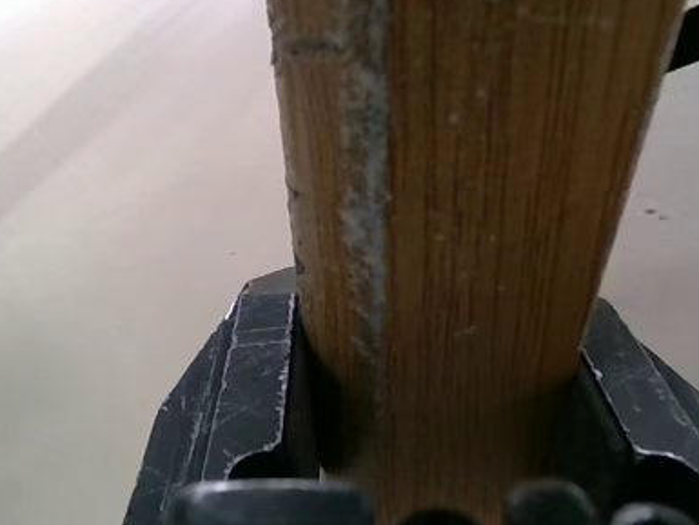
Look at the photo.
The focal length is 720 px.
Q: Which lies at a shorter distance from the camera: pixel <311, 53> or pixel <104, 140>? Format: JSON
A: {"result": "pixel <311, 53>"}
Q: please estimate depth for pixel <313, 375>
[cm] Format: JSON
A: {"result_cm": 7.7}
Q: What depth would a depth sensor at the camera report for pixel <654, 411>, in cm? Format: JSON
A: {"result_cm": 6.6}
Q: Pixel <416, 495> is how far from the camera, in cm? Format: JSON
A: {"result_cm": 8.1}
Q: Tell me if pixel <487, 311> is beyond 5cm from the camera. Format: JSON
A: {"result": true}
Q: How far is pixel <311, 53> from pixel <313, 375>, in cm? Format: JSON
A: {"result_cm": 3.4}
